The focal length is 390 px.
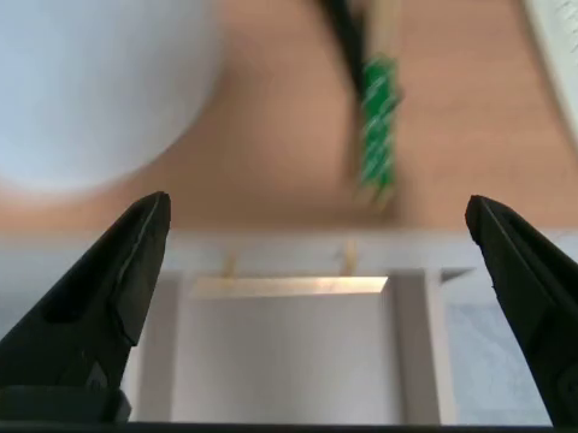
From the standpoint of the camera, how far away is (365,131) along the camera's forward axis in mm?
216

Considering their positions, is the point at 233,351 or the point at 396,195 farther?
the point at 233,351

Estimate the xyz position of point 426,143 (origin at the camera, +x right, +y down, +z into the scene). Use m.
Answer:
(0.078, -0.041, 0.221)

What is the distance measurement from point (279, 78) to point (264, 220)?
0.09m

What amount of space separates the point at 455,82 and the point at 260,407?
19.07 inches

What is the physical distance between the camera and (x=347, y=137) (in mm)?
220

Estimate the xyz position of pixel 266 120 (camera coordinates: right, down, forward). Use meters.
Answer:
(-0.012, -0.054, 0.221)

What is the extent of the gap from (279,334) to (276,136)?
421 millimetres

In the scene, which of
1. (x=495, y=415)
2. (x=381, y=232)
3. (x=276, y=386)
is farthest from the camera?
(x=495, y=415)

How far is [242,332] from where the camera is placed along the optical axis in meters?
0.58

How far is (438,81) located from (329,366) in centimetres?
44.4

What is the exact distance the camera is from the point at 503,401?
86.4 cm

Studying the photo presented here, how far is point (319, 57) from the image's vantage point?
0.778 ft

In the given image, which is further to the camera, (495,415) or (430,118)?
(495,415)

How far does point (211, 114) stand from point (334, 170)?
0.07 meters

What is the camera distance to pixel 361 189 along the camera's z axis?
20.9 centimetres

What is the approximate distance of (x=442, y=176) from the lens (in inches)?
8.42

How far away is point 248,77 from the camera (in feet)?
0.75

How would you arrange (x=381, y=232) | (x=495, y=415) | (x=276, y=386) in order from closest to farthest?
(x=381, y=232) → (x=276, y=386) → (x=495, y=415)

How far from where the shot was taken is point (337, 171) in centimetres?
21.2

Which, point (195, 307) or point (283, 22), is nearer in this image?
point (283, 22)

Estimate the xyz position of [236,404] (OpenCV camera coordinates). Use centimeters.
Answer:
(-7.2, 26.1, 54.4)

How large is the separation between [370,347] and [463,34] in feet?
1.47
